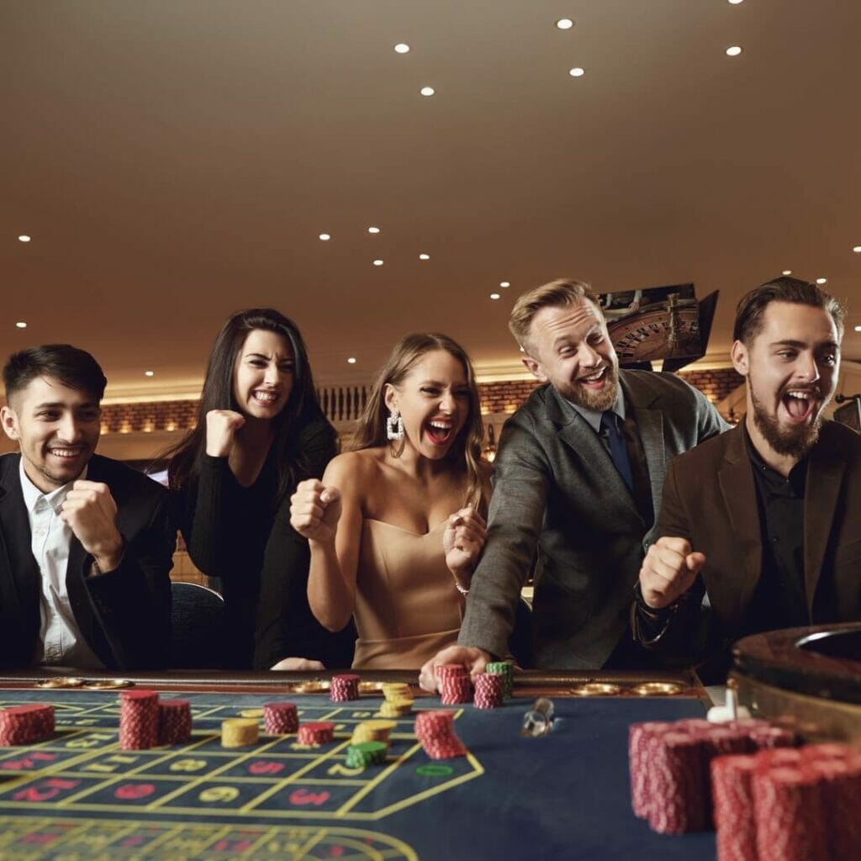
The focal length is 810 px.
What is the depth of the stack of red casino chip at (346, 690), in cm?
143.4
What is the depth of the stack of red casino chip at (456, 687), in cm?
138.1
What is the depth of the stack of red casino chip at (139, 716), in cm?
107.4
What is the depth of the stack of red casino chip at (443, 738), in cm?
100.4
